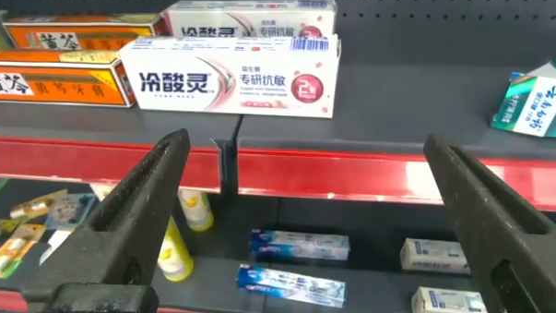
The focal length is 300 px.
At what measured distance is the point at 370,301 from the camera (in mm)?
566

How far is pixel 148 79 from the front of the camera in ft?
0.934

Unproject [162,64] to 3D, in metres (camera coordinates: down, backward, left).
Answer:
(-0.082, -0.273, 0.103)

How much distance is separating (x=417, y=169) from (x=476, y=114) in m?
0.091

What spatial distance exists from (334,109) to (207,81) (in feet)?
0.401

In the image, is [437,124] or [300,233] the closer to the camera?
[437,124]

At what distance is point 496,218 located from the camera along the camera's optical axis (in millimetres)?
84

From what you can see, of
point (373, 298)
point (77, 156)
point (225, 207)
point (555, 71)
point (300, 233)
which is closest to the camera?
point (555, 71)

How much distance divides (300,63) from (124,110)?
0.183 meters

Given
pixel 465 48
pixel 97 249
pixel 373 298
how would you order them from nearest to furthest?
pixel 97 249
pixel 465 48
pixel 373 298

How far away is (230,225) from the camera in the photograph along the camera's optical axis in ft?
2.300

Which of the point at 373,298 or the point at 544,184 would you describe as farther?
the point at 373,298

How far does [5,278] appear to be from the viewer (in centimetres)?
63.0

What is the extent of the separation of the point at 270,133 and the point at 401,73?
0.593 ft

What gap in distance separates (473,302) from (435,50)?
0.420m

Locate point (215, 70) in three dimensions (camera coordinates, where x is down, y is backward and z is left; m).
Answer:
(-0.076, -0.270, 0.056)

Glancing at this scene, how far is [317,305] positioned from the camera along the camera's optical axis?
1.827 feet

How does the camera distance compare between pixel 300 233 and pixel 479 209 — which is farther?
pixel 300 233

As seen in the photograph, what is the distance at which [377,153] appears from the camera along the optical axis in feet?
0.843

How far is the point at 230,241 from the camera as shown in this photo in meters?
0.675

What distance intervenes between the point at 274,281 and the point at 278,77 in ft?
1.424

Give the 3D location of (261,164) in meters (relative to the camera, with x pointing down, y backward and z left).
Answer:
(0.007, -0.265, 0.015)

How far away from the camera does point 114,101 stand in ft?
1.011
